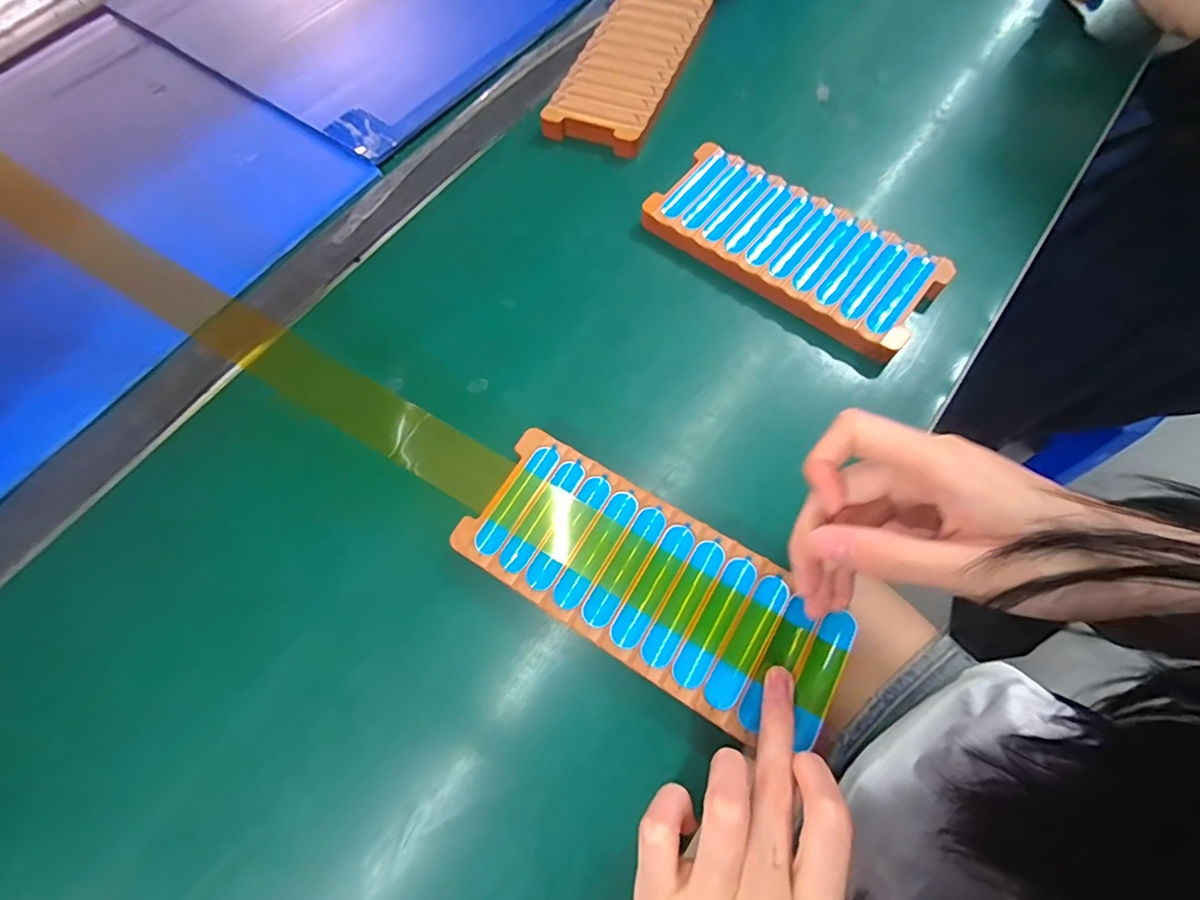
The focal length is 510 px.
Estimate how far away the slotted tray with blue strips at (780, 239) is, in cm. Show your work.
Edge pixels: (644, 200), (911, 333)
Actual size ≈ 18.3 cm
Apparent size = √((911 - 644)² + (333 - 200)²) = 298 px
Depth = focal length · actual size / apparent size = 510 · 18.3 / 298 = 31.3 cm
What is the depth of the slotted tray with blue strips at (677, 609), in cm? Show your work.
Edge pixels: (502, 484), (831, 701)
Actual size ≈ 18.3 cm
Apparent size = √((831 - 502)² + (701 - 484)²) = 394 px
Depth = focal length · actual size / apparent size = 510 · 18.3 / 394 = 23.7 cm
